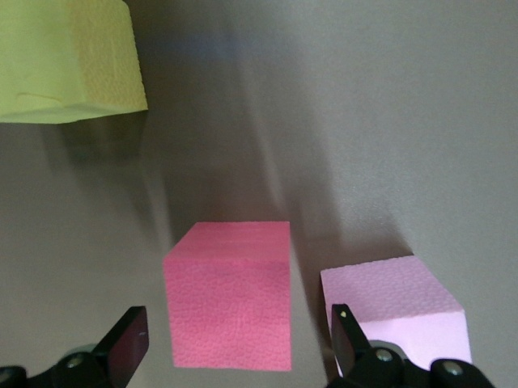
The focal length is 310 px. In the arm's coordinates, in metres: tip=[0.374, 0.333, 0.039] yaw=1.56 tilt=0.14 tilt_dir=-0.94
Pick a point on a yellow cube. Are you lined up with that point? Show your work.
Yellow cube: at (69, 61)
Going straight down, the gripper lands at: (240, 309)
Gap right in the image: about -0.068 m
Gap up in the image: about 0.122 m
Image right, in the arm's axes = (cos(yaw), sin(yaw)) = (cos(1.56), sin(1.56)) = (0.011, 1.000)
Image up, in the arm's axes = (-sin(yaw), cos(yaw)) = (-1.000, 0.011)
Move = gap right * image right + gap up * image up = -0.068 * (0.011, 1.000) + 0.122 * (-1.000, 0.011) = (-0.123, -0.067) m
Target = tip + move = (0.374, 0.333) + (-0.123, -0.067) = (0.251, 0.266) m
Length of the move = sqrt((-0.123)^2 + (-0.067)^2) = 0.140 m
Lined up (within 0.02 m)? 0.140 >= 0.02, so no
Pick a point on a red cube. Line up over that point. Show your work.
Red cube: at (228, 294)
Going straight down, the gripper lands at: (240, 309)
Gap right in the image: about 0.000 m
Gap up in the image: about 0.022 m
Image right, in the arm's axes = (cos(yaw), sin(yaw)) = (cos(1.56), sin(1.56)) = (0.011, 1.000)
Image up, in the arm's axes = (-sin(yaw), cos(yaw)) = (-1.000, 0.011)
Move = gap right * image right + gap up * image up = 0.000 * (0.011, 1.000) + 0.022 * (-1.000, 0.011) = (-0.022, 0.000) m
Target = tip + move = (0.374, 0.333) + (-0.022, 0.000) = (0.352, 0.333) m
Length of the move = sqrt((-0.022)^2 + 0.000^2) = 0.022 m
Lined up to begin with (within 0.02 m)? 0.022 >= 0.02, so no
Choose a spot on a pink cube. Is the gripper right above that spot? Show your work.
Pink cube: at (393, 303)
Going straight down, the gripper lands at: (240, 309)
Gap right in the image: about 0.076 m
Gap up in the image: about 0.009 m
Image right, in the arm's axes = (cos(yaw), sin(yaw)) = (cos(1.56), sin(1.56)) = (0.011, 1.000)
Image up, in the arm's axes = (-sin(yaw), cos(yaw)) = (-1.000, 0.011)
Move = gap right * image right + gap up * image up = 0.076 * (0.011, 1.000) + 0.009 * (-1.000, 0.011) = (-0.008, 0.076) m
Target = tip + move = (0.374, 0.333) + (-0.008, 0.076) = (0.366, 0.409) m
Length of the move = sqrt((-0.008)^2 + 0.076^2) = 0.076 m
Lined up (within 0.02 m)? 0.076 >= 0.02, so no
